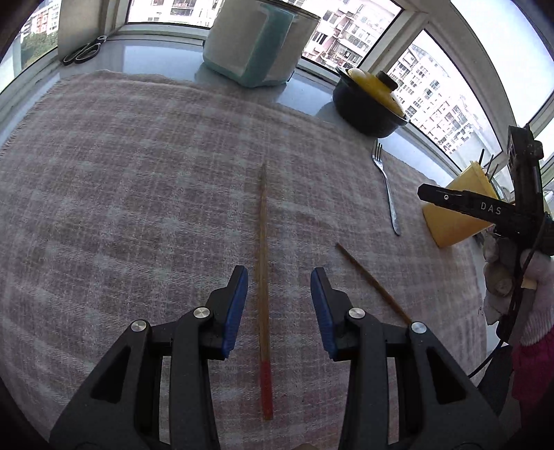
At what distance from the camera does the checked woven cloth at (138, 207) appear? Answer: 0.139 m
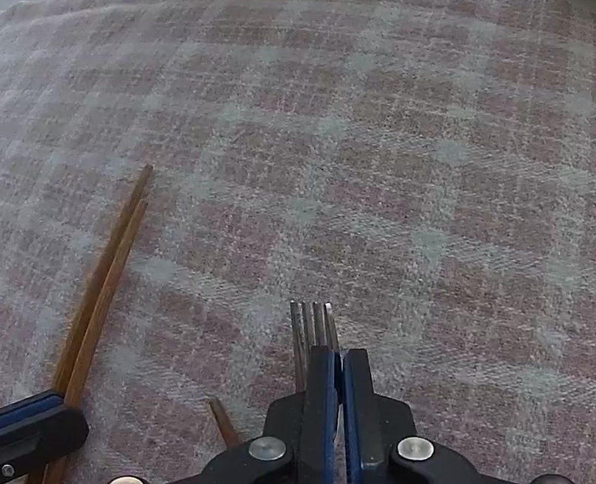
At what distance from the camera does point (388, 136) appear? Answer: 0.174 m
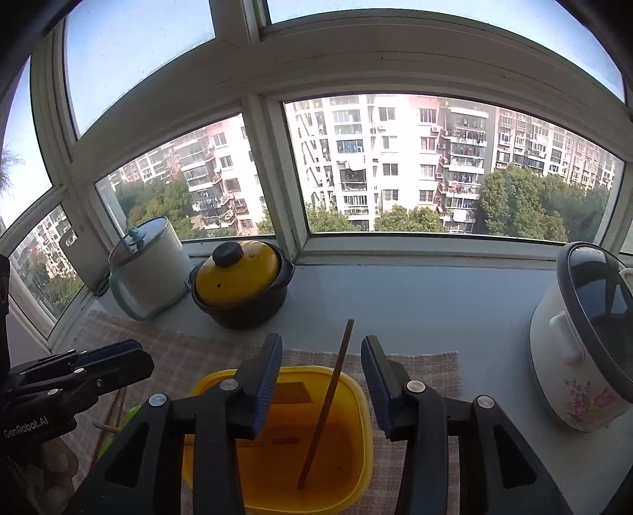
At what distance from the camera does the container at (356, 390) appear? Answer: 0.158 m
